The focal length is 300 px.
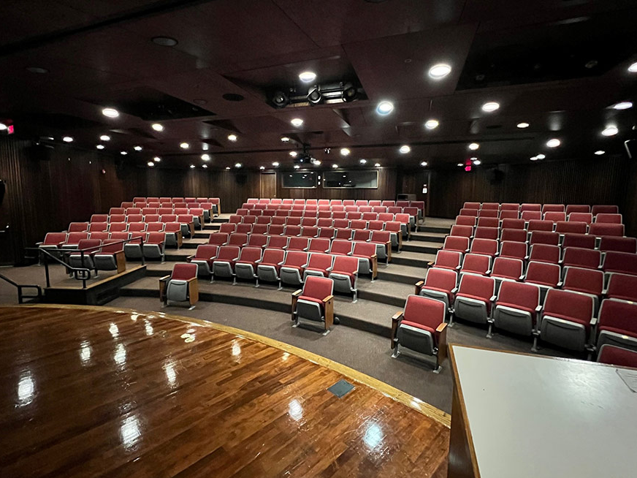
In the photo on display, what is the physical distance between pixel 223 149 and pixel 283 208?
10.1 feet

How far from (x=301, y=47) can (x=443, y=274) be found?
3256 mm

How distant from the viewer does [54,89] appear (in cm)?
368

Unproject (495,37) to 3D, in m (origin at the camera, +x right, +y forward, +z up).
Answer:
(1.67, 2.81, 1.91)

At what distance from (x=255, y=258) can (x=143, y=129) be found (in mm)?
3474

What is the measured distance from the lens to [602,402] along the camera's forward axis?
1.12 metres

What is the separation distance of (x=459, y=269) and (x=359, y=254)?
1.63 m

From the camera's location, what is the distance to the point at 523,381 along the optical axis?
1.24 meters

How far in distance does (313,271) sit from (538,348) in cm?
302

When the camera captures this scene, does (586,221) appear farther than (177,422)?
Yes

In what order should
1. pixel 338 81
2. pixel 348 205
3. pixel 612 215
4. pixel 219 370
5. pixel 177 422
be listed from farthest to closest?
pixel 348 205 > pixel 612 215 > pixel 338 81 > pixel 219 370 > pixel 177 422

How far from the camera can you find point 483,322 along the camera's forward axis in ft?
12.1

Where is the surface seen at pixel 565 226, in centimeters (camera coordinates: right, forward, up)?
(471, 588, 24)

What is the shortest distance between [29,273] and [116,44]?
236 inches

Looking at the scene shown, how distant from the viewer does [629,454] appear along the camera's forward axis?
0.89m

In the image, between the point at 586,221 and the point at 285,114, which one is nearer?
the point at 285,114

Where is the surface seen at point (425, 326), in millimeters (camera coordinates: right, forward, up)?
(1120, 3240, -913)

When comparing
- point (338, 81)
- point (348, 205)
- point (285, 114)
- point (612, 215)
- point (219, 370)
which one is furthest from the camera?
point (348, 205)

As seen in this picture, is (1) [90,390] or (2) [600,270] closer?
(1) [90,390]

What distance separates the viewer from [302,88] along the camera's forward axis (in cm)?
409

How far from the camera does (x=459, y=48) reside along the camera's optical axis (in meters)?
2.60

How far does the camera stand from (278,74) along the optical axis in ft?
11.7

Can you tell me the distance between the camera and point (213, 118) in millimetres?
5006
